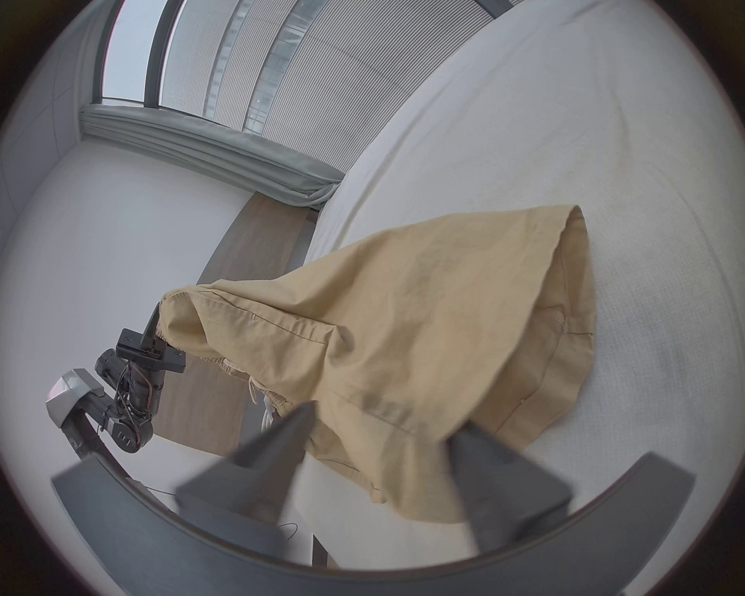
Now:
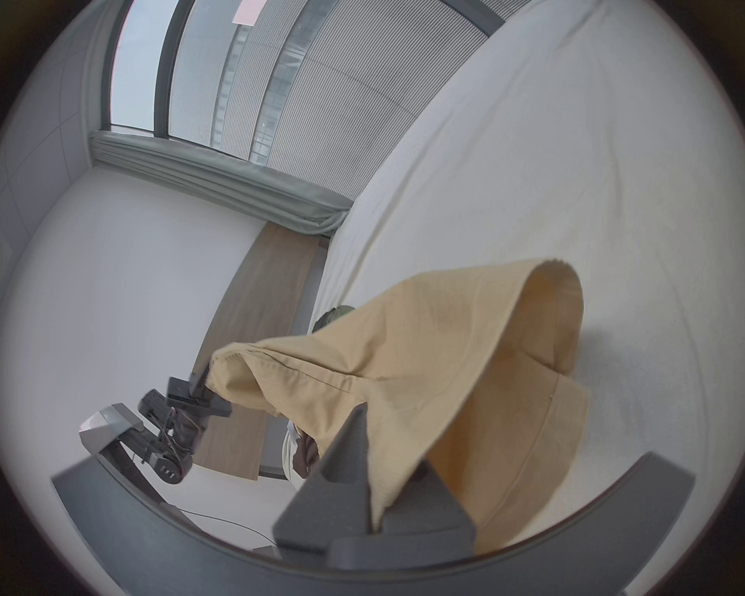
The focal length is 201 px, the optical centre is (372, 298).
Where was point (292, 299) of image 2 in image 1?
[277, 272]
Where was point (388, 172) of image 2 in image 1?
[381, 141]
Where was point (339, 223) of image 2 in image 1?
[329, 196]
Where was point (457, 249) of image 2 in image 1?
[449, 194]
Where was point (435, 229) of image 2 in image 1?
[425, 181]
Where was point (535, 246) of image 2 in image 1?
[536, 179]
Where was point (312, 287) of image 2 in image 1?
[298, 260]
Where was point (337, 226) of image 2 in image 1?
[326, 199]
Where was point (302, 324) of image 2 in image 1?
hidden
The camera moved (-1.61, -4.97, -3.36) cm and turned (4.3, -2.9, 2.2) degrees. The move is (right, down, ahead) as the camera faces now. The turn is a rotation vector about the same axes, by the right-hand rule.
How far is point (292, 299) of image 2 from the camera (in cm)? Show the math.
Same point in image 1: (277, 272)
Lens distortion: small
Without the rotation = (277, 272) rotated by (-4.3, 2.9, -2.2) degrees = (289, 291)
Disparity in y = 291 - 299 = -8 px, too small to triangulate
Estimated depth ≈ 107.9 cm
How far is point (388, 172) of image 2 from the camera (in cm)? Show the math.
Same point in image 1: (381, 141)
Lens distortion: too large to triangulate
Estimated depth ≈ 75.5 cm
